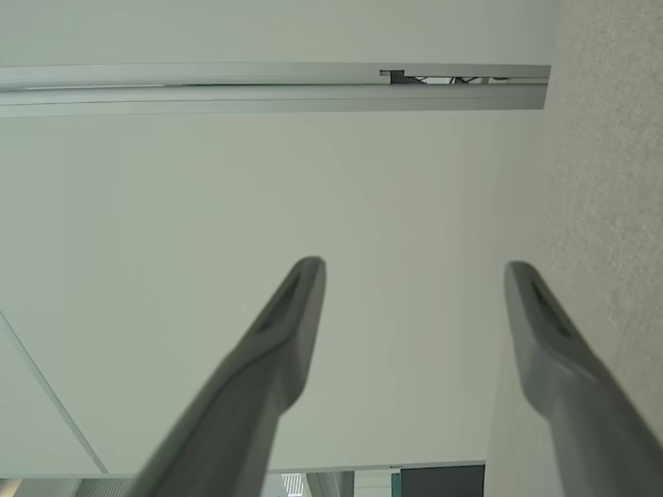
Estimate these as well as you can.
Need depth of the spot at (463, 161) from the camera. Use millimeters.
702
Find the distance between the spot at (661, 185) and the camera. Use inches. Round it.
7
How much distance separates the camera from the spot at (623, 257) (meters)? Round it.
0.21
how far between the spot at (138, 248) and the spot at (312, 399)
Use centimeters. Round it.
49
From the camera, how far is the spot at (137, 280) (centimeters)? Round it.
92
